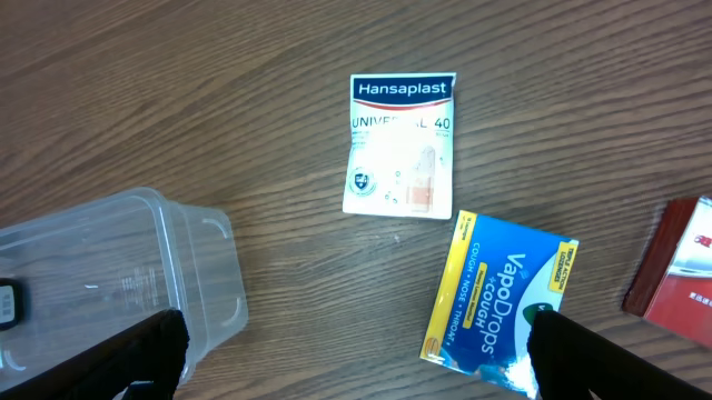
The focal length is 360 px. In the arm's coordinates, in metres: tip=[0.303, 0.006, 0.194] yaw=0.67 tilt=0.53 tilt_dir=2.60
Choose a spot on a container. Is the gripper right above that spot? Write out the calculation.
Container: pixel (129, 256)
Where the gripper would land: (404, 257)
Offset right in the image ~ -0.268 m
Offset up in the image ~ -0.006 m
Image right, in the arm's axes = (cos(yaw), sin(yaw)) = (cos(0.67), sin(0.67)) = (0.784, 0.621)
Image up, in the arm's axes = (-sin(yaw), cos(yaw)) = (-0.621, 0.784)
Move = offset right * image right + offset up * image up = -0.268 * (0.784, 0.621) + (-0.006) * (-0.621, 0.784) = (-0.206, -0.171) m
New position = tip + move = (0.303, 0.006) + (-0.206, -0.171) = (0.097, -0.165) m
Distance to move = sqrt((-0.206)**2 + (-0.171)**2) = 0.268 m
Lined up (within 0.02 m)? 0.268 >= 0.02, so no
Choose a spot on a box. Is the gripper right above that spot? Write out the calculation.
Box: pixel (510, 260)
Where the gripper would land: (404, 257)
Offset right in the image ~ 0.074 m
Offset up in the image ~ 0.003 m
Image right, in the arm's axes = (cos(yaw), sin(yaw)) = (cos(0.67), sin(0.67)) = (0.784, 0.621)
Image up, in the arm's axes = (-sin(yaw), cos(yaw)) = (-0.621, 0.784)
Move = offset right * image right + offset up * image up = 0.074 * (0.784, 0.621) + 0.003 * (-0.621, 0.784) = (0.056, 0.048) m
New position = tip + move = (0.303, 0.006) + (0.056, 0.048) = (0.359, 0.054) m
Distance to move = sqrt(0.056**2 + 0.048**2) = 0.074 m
Lined up (within 0.02 m)? 0.074 >= 0.02, so no
